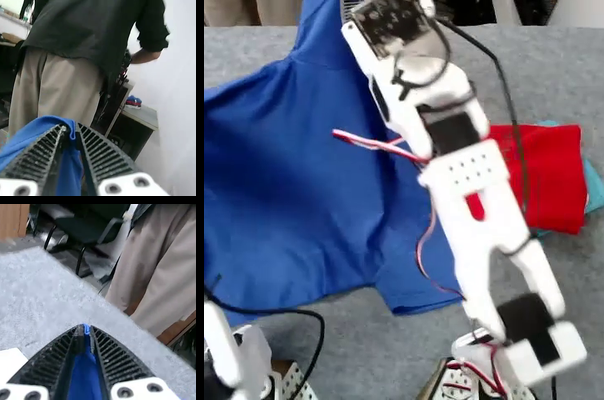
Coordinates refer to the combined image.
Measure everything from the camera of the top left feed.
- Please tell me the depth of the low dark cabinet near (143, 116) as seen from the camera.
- 136.2 cm
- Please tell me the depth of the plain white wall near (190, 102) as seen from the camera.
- 140.8 cm
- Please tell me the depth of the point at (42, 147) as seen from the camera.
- 9.6 cm
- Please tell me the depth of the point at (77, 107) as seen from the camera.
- 55.4 cm
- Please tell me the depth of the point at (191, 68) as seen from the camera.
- 147.2 cm
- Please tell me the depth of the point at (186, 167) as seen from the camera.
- 126.9 cm
